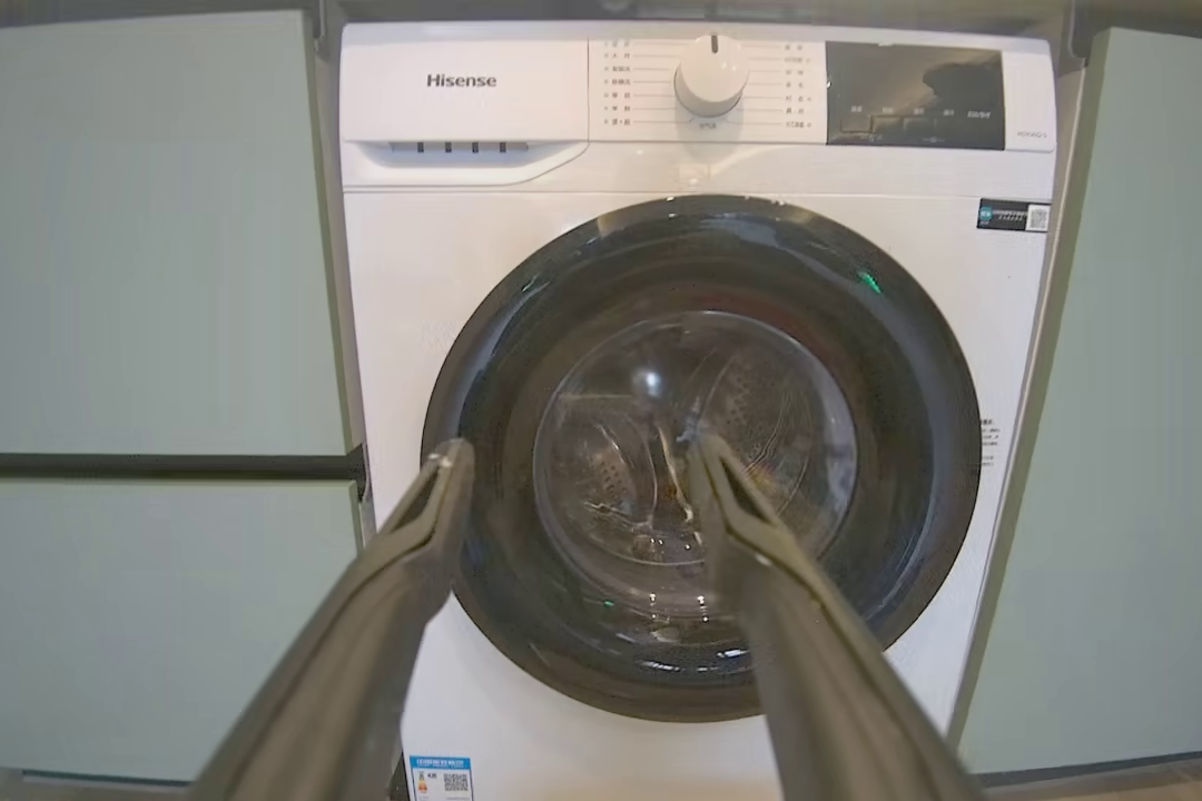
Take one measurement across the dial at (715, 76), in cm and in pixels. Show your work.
True size ≈ 5.4 cm
Opposite edges: (679, 65), (745, 86)
Size in pixels = √((745 - 679)² + (86 - 65)²) = 69 px
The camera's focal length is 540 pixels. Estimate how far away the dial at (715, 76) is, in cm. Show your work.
Distance = focal length · true size / size in pixels = 540 · 5.4 / 69 = 42.3 cm
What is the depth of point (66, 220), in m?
0.44
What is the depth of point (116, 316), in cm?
46.0
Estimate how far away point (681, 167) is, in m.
0.45
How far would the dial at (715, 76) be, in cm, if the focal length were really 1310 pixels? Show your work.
Distance = focal length · true size / size in pixels = 1310 · 5.4 / 69 = 102.5 cm
